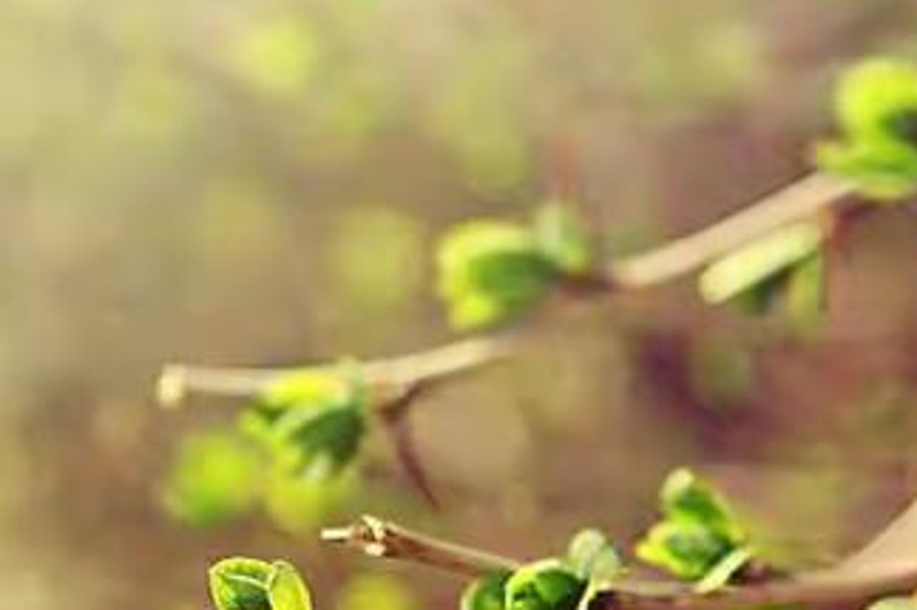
Distance of the spot at (532, 597) from the lens? (in cm) Tell me briefly. Estimated at 36.8 centimetres.
Give the depth of the green leaf near (492, 270) relative to the camera. (in cm) Tell me briefly. That's 45.8 centimetres.
how far is the green leaf near (492, 270) from the spot at (895, 134) in real life
(in cm) Tell me briefly. Straight line: 7.1 centimetres.
Give an estimate of the distance between the spot at (327, 401) and the spot at (506, 285). (in cm) Tell me briefly. ~3.9 centimetres
Give the depth of the spot at (327, 401) relative to the camera. (in cm) Tell me briefly. I'd say 43.1 centimetres.
Are the camera and the spot at (895, 134) separated by more than 20 centimetres? Yes
